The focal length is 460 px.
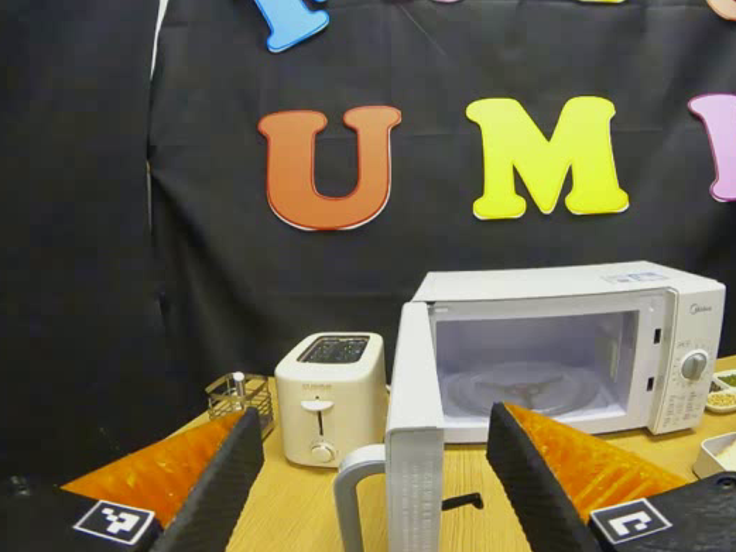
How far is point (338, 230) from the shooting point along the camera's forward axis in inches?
38.14

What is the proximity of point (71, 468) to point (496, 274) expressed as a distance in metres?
0.974

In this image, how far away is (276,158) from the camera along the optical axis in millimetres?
965

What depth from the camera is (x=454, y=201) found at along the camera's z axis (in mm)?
942

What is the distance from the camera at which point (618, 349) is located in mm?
560

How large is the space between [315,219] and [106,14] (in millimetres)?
774

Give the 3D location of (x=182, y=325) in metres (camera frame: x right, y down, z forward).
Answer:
(-0.436, 0.142, 1.006)

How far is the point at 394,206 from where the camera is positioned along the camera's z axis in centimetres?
95.6

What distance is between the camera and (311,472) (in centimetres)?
54.4

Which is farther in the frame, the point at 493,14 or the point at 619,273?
the point at 493,14

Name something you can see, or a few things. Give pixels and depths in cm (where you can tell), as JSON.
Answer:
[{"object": "white toaster", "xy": [331, 397], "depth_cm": 52.5}, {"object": "white boxy microwave oven", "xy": [570, 348]}, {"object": "grey loop handle", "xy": [351, 518], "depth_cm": 24.8}]

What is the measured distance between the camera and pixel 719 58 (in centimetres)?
75.8

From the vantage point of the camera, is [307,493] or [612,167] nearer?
[307,493]

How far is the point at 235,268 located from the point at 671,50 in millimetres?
1213

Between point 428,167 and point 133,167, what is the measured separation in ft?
2.196

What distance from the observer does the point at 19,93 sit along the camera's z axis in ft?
2.082

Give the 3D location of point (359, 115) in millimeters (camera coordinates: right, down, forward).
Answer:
(-21, -404, 943)

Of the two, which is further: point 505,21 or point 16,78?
point 505,21
